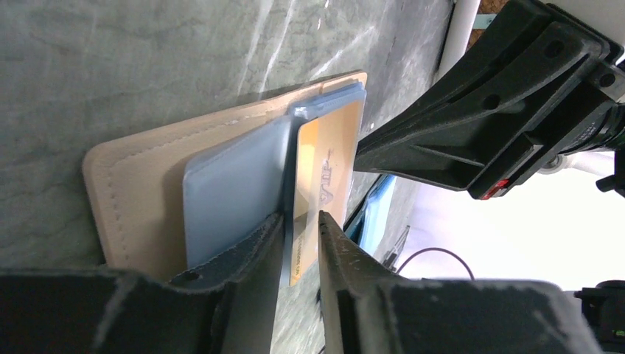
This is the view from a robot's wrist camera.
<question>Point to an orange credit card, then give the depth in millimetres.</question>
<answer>column 328, row 163, 156 mm</answer>
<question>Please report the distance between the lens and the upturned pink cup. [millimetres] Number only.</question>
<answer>not in view</answer>
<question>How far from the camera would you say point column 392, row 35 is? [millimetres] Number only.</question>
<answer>216</answer>
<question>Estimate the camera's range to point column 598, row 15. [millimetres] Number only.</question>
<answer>145</answer>
